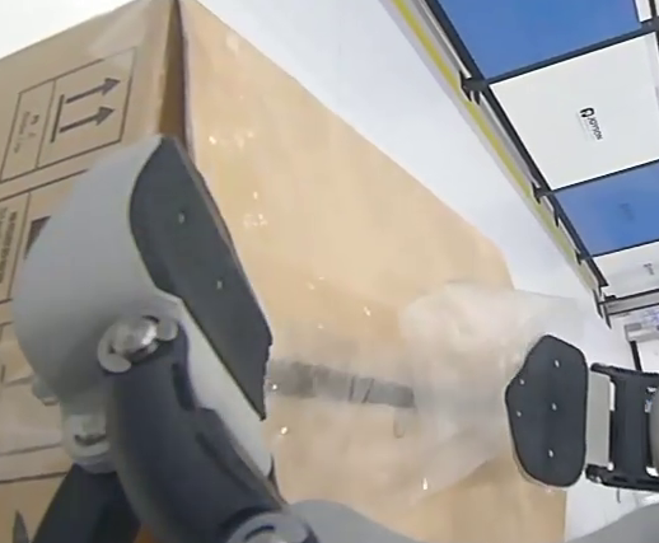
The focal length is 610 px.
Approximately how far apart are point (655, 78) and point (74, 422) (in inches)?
149.37

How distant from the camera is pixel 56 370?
94mm

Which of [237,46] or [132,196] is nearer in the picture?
[132,196]

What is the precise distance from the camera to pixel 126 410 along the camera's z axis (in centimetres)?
8.1

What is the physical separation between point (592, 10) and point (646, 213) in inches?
98.49

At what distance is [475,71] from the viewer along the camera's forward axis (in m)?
3.272

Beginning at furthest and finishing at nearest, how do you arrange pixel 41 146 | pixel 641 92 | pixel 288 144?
pixel 641 92, pixel 288 144, pixel 41 146

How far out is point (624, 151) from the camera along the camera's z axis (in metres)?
3.901

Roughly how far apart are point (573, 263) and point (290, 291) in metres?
5.585

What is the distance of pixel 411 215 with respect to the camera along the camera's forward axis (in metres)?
0.314

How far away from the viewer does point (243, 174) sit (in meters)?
0.199

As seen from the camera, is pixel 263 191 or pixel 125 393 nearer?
pixel 125 393

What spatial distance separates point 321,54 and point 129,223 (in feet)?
6.619

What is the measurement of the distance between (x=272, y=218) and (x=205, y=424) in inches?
5.15

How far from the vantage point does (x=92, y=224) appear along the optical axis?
0.094 metres

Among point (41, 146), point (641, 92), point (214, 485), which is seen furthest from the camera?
point (641, 92)

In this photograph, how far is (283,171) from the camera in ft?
0.721

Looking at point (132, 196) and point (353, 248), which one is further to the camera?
point (353, 248)

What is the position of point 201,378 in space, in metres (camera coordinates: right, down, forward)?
(-0.016, 0.013, 0.087)

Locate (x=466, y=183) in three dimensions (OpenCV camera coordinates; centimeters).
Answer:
(67.9, -43.3, 303.6)

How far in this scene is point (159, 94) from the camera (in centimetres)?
18.1

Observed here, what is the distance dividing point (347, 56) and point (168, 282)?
2182mm

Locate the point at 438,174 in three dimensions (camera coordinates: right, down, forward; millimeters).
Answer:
(474, -423, 2692)
